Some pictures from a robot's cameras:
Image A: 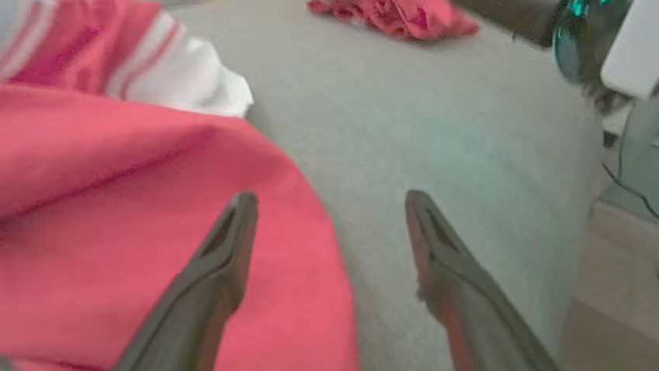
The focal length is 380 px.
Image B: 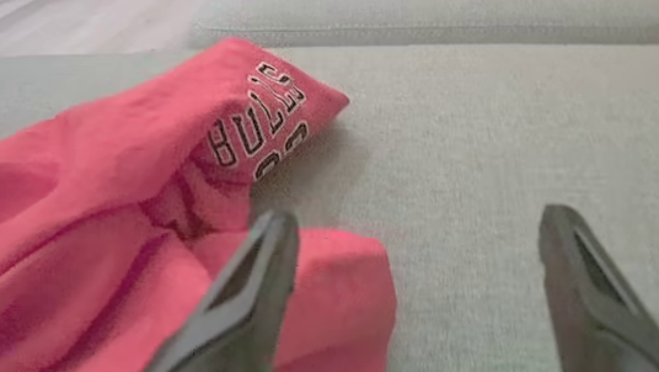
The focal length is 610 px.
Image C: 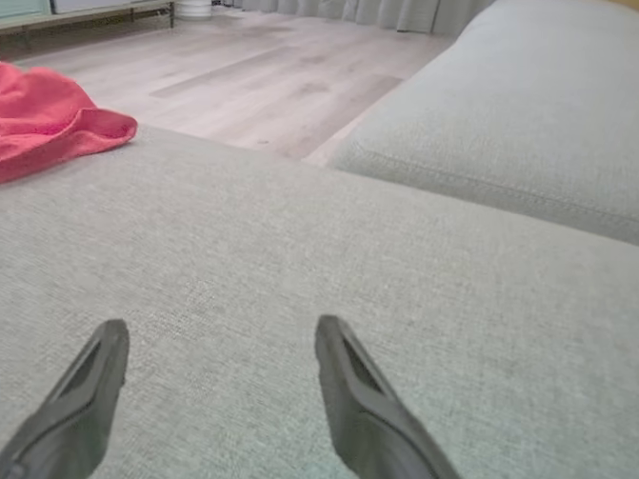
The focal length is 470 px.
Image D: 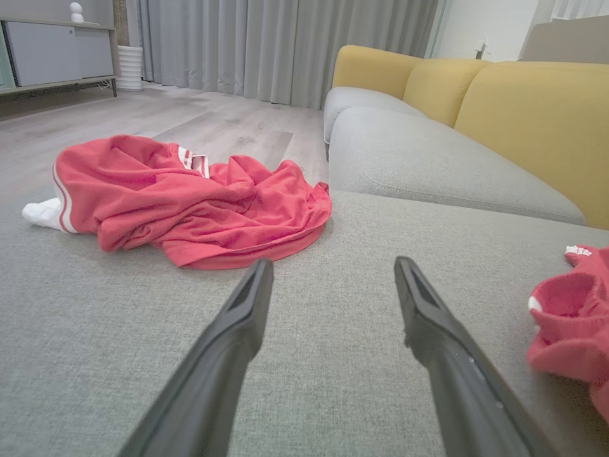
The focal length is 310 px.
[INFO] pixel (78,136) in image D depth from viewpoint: 167 centimetres
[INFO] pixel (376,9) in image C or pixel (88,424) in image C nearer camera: pixel (88,424) in image C
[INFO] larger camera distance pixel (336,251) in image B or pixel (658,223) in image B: pixel (658,223) in image B
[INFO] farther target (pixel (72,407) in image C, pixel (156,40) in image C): pixel (156,40) in image C
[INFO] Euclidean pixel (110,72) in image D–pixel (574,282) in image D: 316 centimetres
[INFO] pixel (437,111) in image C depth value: 58 centimetres
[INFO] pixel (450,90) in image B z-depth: 35 centimetres
